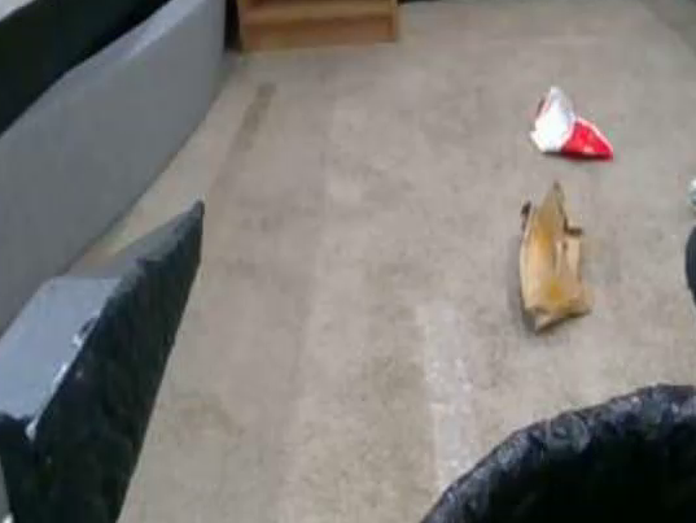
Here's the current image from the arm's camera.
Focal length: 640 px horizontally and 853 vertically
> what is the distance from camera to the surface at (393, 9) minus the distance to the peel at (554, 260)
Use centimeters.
76.8 cm
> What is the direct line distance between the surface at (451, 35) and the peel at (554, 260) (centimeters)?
90.3 cm
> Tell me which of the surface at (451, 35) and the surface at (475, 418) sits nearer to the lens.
the surface at (475, 418)
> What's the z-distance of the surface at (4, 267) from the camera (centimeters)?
80.7 cm
